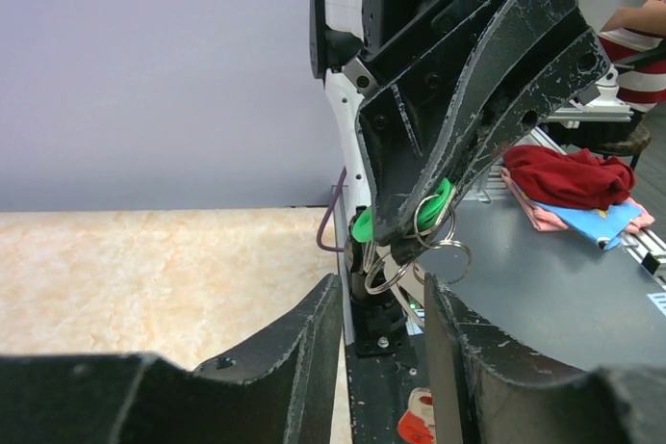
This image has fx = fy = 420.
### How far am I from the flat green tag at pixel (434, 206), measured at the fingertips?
About 33 millimeters.

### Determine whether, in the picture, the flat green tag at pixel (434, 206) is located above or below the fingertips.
Above.

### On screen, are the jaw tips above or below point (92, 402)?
Above.

